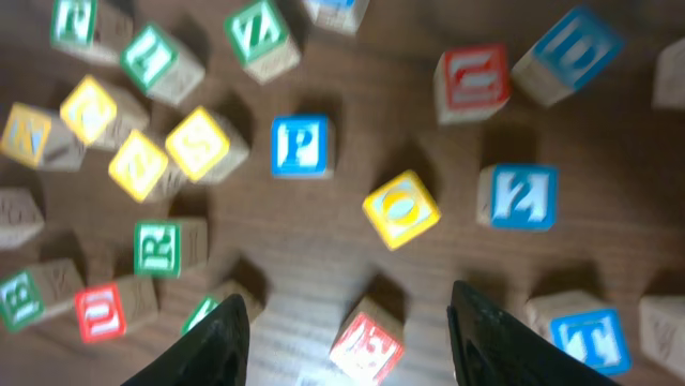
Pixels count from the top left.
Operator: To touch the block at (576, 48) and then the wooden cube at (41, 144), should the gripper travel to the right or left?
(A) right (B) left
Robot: B
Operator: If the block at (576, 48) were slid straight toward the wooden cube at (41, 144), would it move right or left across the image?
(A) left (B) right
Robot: A
